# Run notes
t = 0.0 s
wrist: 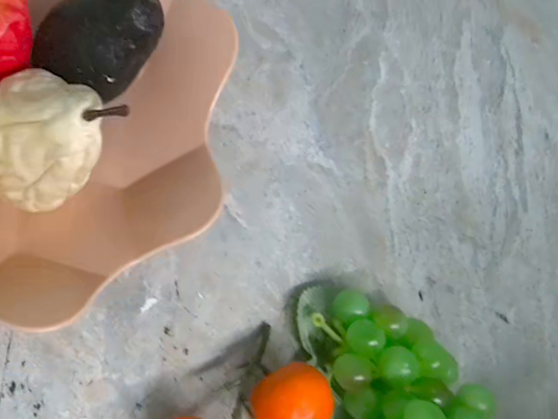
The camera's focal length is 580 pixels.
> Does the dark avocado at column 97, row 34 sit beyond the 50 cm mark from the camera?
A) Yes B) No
B
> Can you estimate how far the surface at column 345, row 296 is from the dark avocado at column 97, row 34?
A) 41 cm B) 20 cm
B
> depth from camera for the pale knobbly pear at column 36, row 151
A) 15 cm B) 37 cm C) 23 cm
C
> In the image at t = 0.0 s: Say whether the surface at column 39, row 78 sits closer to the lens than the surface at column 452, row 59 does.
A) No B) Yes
B
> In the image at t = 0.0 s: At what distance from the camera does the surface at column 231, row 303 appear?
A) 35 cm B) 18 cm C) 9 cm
A
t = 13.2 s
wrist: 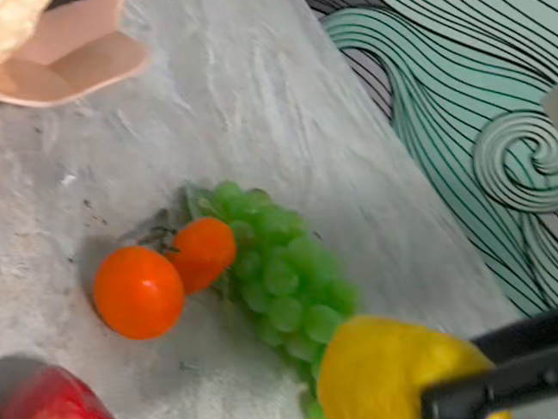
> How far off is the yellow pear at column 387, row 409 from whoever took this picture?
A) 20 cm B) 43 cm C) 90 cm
A
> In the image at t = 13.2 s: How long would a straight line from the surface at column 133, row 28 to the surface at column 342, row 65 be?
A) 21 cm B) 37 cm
B
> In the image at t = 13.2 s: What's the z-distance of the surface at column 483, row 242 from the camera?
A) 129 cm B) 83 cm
B
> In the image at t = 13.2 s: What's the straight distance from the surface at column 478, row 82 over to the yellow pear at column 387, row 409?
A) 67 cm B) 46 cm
A
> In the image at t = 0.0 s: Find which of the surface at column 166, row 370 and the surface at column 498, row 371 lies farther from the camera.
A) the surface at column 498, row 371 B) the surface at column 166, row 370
A
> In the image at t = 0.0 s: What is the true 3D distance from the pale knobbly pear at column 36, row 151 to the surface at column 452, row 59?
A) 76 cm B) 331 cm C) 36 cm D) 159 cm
C
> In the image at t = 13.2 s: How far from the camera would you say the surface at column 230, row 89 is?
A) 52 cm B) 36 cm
A
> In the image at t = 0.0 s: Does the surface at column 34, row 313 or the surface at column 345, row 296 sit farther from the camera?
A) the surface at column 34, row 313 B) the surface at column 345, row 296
B
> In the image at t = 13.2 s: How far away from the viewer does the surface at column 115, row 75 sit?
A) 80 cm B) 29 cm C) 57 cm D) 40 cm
B
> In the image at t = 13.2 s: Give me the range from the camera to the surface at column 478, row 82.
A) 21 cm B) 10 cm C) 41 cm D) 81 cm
D
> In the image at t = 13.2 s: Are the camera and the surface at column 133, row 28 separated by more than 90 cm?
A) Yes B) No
B
